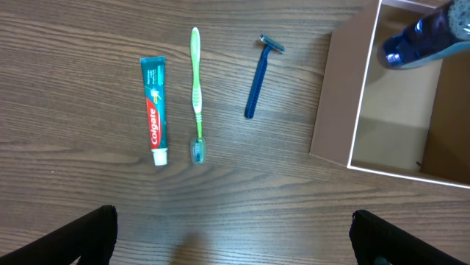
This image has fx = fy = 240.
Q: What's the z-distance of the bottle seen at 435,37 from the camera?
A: About 9.3 inches from the camera.
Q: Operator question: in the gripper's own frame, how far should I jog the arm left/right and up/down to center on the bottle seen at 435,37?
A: The gripper should go 7.8 inches right and 2.1 inches up.
